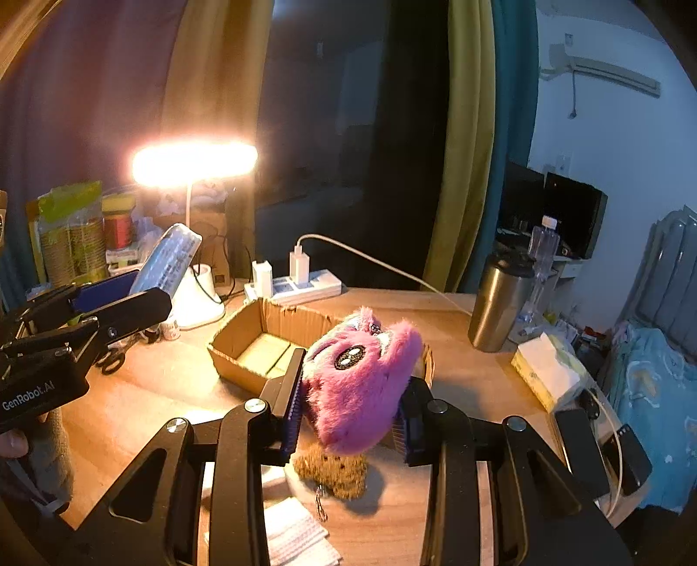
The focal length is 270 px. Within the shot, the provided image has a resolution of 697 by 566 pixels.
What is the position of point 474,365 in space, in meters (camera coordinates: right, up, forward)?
(0.211, -0.133, 0.385)

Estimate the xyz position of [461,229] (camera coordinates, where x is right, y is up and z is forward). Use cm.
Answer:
(45.2, 21.0, 95.0)

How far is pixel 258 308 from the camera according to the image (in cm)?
39.5

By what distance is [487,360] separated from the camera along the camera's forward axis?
39.5 cm

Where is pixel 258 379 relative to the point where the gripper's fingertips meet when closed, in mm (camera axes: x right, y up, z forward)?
(-98, -71, 147)

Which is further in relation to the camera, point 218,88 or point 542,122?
point 542,122

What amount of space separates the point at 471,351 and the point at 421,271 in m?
0.696

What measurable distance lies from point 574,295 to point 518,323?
1.625 metres

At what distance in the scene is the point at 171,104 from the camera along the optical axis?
414mm

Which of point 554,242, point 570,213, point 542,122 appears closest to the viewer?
point 554,242

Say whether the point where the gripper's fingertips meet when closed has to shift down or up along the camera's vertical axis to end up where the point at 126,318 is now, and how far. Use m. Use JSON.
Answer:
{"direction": "up", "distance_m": 0.020}

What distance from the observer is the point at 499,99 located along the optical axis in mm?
732

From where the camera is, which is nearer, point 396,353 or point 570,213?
point 396,353

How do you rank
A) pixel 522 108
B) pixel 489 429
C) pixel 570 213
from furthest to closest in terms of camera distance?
pixel 570 213, pixel 522 108, pixel 489 429

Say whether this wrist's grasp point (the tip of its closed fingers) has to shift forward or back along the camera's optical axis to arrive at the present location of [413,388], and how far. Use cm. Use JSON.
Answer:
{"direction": "back", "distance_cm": 4.0}

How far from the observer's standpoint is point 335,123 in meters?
0.773

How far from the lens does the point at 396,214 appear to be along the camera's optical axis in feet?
3.153

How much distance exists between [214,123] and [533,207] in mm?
1687

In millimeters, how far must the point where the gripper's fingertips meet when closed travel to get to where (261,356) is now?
280

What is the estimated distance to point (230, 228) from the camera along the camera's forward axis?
0.571 metres

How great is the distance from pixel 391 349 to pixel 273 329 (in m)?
0.351

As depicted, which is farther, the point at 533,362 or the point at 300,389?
the point at 533,362

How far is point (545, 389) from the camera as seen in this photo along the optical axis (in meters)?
0.288

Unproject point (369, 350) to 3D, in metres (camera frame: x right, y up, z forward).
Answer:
(0.008, -0.022, 0.086)

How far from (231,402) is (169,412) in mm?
88

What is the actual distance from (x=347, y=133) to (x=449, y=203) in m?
0.433

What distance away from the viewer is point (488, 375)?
0.365 meters
